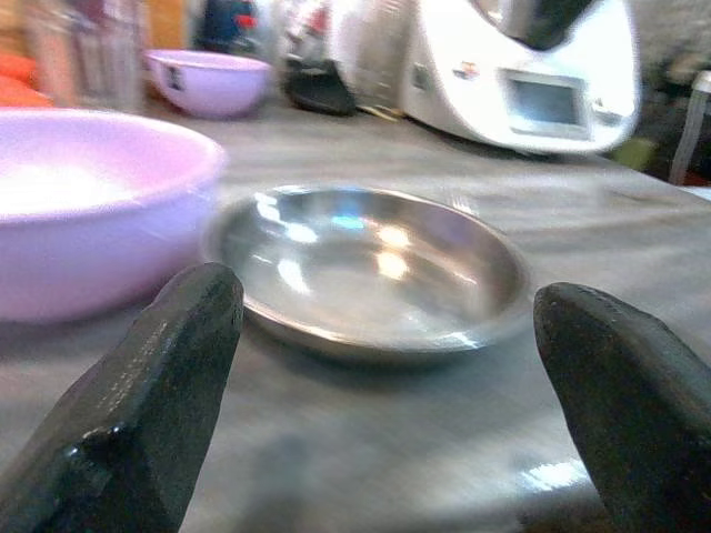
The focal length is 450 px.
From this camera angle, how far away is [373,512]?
13.2 cm

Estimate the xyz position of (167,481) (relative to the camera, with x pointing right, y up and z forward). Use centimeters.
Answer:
(-2.8, -3.1, 6.5)

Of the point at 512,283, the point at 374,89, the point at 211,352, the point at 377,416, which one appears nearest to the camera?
the point at 211,352

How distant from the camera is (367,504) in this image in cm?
13.4

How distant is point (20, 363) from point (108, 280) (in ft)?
0.143

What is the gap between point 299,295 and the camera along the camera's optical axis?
0.216m

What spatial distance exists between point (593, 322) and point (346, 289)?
0.155 meters

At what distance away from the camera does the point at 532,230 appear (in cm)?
33.0

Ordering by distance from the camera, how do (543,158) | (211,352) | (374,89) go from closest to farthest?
(211,352) < (543,158) < (374,89)

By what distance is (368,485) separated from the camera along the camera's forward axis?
0.456ft

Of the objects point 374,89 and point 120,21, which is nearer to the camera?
point 120,21

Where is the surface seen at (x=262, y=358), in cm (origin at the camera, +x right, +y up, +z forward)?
(-3.8, -3.6, 17.8)

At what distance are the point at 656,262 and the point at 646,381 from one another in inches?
11.50

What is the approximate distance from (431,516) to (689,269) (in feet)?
0.903

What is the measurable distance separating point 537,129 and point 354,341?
1.517 feet

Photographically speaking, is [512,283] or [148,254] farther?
[512,283]

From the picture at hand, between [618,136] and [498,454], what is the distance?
527 millimetres

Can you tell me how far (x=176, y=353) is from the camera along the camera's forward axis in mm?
67

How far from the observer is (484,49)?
0.521m

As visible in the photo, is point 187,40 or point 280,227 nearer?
point 280,227

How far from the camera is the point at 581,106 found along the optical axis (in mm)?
540

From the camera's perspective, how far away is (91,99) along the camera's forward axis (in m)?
0.350

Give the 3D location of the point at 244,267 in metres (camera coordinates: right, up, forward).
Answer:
(-0.052, -0.001, 0.209)
